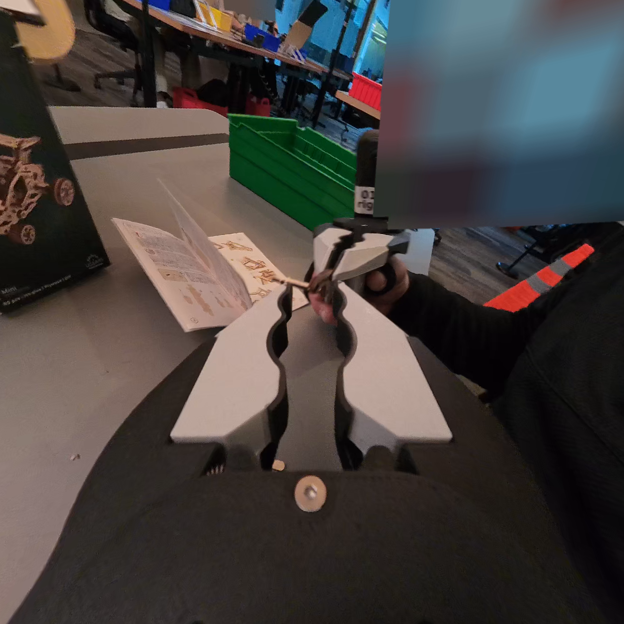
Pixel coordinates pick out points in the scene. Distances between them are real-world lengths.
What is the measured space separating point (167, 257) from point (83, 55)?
4.37 meters

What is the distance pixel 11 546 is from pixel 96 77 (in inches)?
144.11

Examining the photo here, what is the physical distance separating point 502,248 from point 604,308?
3953 millimetres

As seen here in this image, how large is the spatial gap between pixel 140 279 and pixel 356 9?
21.870 ft

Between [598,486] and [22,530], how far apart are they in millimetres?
337

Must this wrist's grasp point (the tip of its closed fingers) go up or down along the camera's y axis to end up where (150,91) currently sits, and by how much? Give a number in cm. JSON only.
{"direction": "up", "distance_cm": 153.8}

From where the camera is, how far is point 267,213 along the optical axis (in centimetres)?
47.8

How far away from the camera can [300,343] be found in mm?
300

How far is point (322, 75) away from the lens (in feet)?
11.29

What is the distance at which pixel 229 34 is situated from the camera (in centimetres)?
217.2

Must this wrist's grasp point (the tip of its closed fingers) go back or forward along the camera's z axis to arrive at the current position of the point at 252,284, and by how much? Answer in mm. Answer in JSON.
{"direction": "forward", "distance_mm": 184}

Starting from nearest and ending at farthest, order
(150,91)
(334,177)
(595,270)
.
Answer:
(595,270), (334,177), (150,91)

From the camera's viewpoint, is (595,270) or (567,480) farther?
(595,270)

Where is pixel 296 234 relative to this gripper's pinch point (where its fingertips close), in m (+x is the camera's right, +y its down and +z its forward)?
(-0.027, -0.121, 0.310)

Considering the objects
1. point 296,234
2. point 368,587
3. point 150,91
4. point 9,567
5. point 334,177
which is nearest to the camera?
point 368,587

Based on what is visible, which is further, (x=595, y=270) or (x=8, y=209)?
(x=595, y=270)

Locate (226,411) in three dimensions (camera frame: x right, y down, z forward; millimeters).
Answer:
(-22, 26, 68)

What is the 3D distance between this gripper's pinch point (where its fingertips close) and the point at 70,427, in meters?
0.20

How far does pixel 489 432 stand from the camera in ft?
0.21

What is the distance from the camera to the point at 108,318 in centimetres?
24.4

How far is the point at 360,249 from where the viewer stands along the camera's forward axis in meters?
0.19

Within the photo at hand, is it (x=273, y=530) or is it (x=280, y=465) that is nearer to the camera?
(x=273, y=530)

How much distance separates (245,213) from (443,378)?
44.7cm

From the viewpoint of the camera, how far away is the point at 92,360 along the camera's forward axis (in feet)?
0.71

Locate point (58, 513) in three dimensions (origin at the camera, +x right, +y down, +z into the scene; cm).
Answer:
(-14.9, 11.9, 15.4)

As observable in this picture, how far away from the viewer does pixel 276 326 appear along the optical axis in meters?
0.10

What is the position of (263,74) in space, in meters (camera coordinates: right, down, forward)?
(-0.499, -2.417, 2.669)
